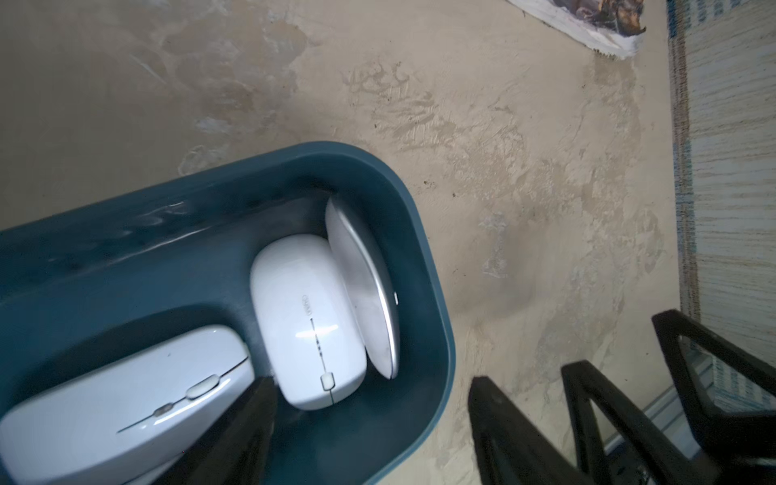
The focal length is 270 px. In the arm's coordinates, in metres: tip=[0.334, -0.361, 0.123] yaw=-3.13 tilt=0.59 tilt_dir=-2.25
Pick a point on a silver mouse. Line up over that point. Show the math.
Silver mouse: at (364, 289)
Spot straight below the gripper: (331, 326)
Offset right in the image ~ 0.015 m
Offset up in the image ~ 0.021 m
Image right, in the arm's axes = (cos(yaw), sin(yaw)) = (cos(-3.13), sin(-3.13)) = (-1.000, -0.012)
Image up, in the arm's axes = (-sin(yaw), cos(yaw)) = (0.012, -1.000)
Move = offset right * image right + offset up * image up = 0.015 * (-1.000, -0.012) + 0.021 * (0.012, -1.000) = (-0.015, -0.021) m
New position = tip + move = (0.334, -0.361) + (-0.015, -0.021) = (0.319, -0.382) m
Distance to move = sqrt((-0.015)**2 + (-0.021)**2) = 0.026 m
Lined up to begin with (within 0.02 m)? 0.026 >= 0.02, so no
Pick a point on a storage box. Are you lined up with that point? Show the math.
Storage box: at (168, 251)
Spot straight below the gripper: (331, 326)
Offset right in the image ~ -0.083 m
Offset up in the image ~ 0.040 m
Image right, in the arm's axes = (cos(yaw), sin(yaw)) = (cos(-3.13), sin(-3.13)) = (-1.000, -0.012)
Image up, in the arm's axes = (-sin(yaw), cos(yaw)) = (0.012, -1.000)
Move = offset right * image right + offset up * image up = -0.083 * (-1.000, -0.012) + 0.040 * (0.012, -1.000) = (0.083, -0.039) m
New position = tip + move = (0.334, -0.361) + (0.083, -0.039) = (0.417, -0.400) m
Distance to move = sqrt(0.083**2 + (-0.039)**2) = 0.092 m
Lined up (within 0.02 m)? 0.092 >= 0.02, so no
